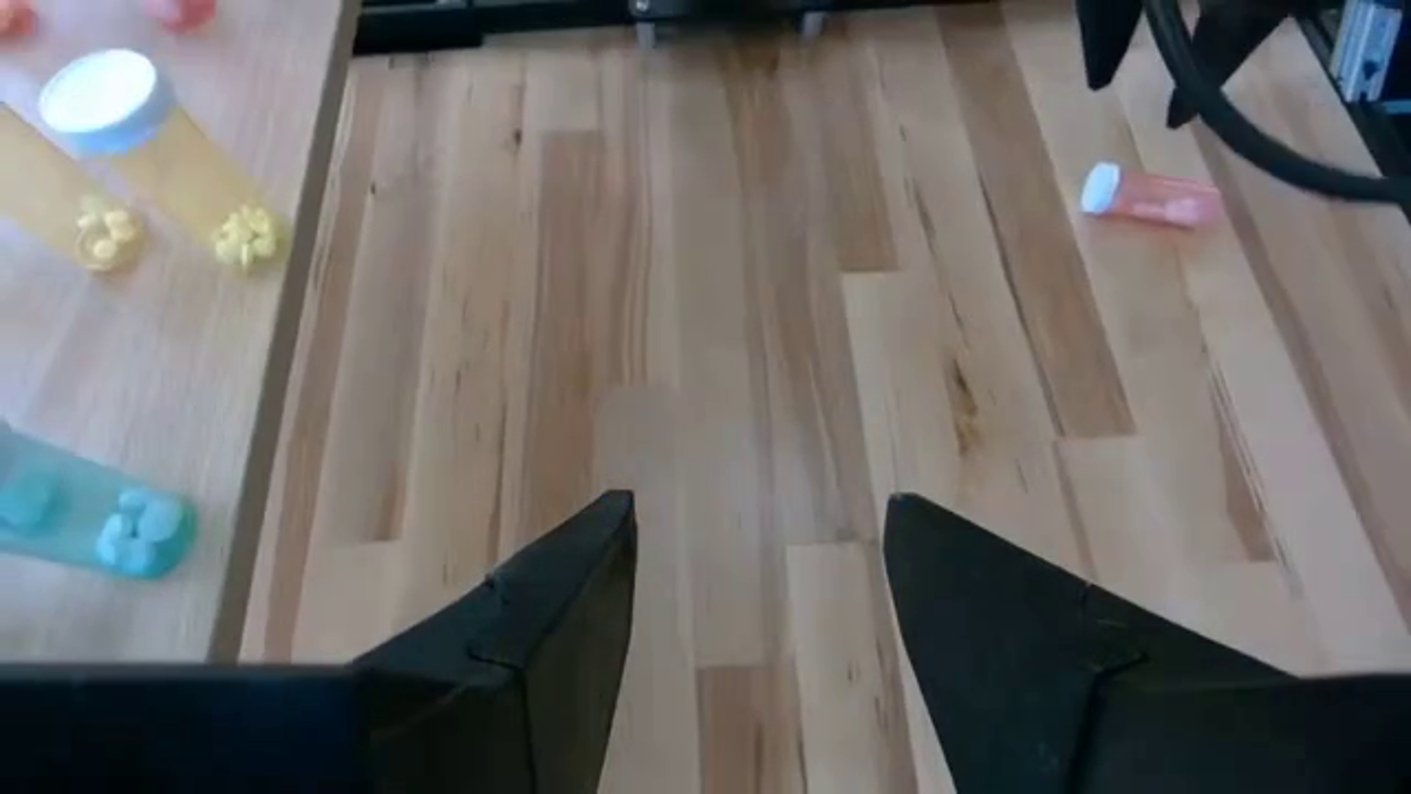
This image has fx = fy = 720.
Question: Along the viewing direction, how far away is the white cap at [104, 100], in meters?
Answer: Estimated at 0.164 m.

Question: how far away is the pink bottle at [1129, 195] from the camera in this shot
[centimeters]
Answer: 37.8 cm or so.

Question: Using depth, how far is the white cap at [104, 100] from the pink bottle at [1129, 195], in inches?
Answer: About 16.7 in, straight-line.

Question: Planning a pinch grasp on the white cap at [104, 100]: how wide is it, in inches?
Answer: 1.0 in, roughly.

